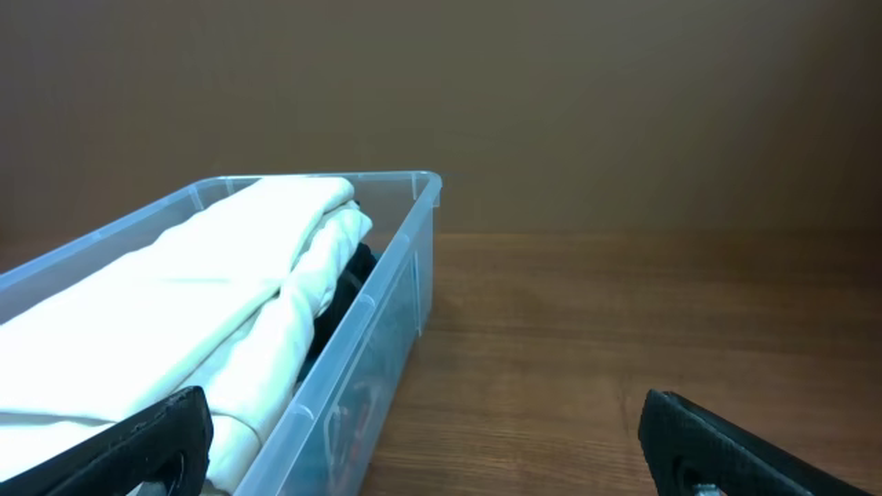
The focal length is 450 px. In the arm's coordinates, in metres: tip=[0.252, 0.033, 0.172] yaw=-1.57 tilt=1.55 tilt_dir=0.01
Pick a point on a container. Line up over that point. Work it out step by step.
Container: pixel (313, 456)
Going straight down, the gripper lands: below the image
Gap right in the image: about -0.055 m
Gap up in the image: about 0.053 m
Image right, in the arm's axes = (cos(yaw), sin(yaw)) = (cos(-1.57), sin(-1.57)) = (0.001, -1.000)
Image up, in the arm's axes = (-sin(yaw), cos(yaw)) = (1.000, 0.001)
Move = gap right * image right + gap up * image up = -0.055 * (0.001, -1.000) + 0.053 * (1.000, 0.001) = (0.053, 0.055) m
Goal = tip + move = (0.252, 0.033) + (0.053, 0.055) = (0.305, 0.088) m
Distance to move = sqrt(0.053^2 + 0.055^2) = 0.076 m
Lined up to begin with (within 0.02 m)? 0.076 >= 0.02, so no
